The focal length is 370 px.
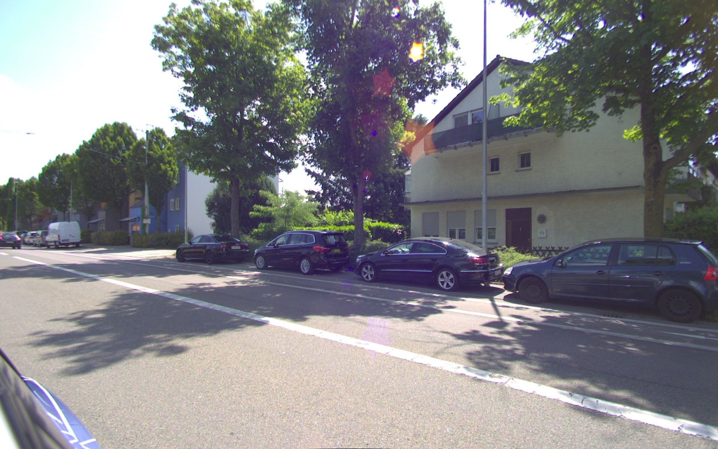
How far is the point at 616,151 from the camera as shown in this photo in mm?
15486

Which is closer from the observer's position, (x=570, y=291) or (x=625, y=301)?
(x=625, y=301)

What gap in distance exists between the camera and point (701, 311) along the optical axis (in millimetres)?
6606

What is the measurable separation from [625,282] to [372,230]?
49.0 feet

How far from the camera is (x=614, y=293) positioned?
7.44m

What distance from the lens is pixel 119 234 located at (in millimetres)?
39841

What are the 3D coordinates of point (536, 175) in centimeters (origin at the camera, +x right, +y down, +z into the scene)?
(877, -221, 1788)

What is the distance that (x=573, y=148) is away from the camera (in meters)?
16.7

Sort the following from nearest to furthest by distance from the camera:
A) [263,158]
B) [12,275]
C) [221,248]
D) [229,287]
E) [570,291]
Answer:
[570,291] < [229,287] < [12,275] < [221,248] < [263,158]

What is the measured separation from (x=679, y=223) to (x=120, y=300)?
16230mm

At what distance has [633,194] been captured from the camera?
1502cm

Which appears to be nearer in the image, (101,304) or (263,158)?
(101,304)

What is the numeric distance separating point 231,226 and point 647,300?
1009 inches

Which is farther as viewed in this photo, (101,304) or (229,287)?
(229,287)

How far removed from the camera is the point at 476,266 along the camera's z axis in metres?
9.62

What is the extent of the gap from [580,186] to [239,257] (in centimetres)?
1599

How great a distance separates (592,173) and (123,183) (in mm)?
43016

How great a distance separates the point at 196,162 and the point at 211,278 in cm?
1156

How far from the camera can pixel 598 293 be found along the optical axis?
7.69 metres

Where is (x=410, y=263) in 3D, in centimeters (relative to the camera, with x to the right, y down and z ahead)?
(164, 112, 1066)

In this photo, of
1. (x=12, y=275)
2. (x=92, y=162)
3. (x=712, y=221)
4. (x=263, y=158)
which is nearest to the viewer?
(x=712, y=221)

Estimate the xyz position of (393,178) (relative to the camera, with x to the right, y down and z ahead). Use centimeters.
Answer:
(406, -430, 3719)

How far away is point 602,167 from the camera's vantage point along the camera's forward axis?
52.0 ft
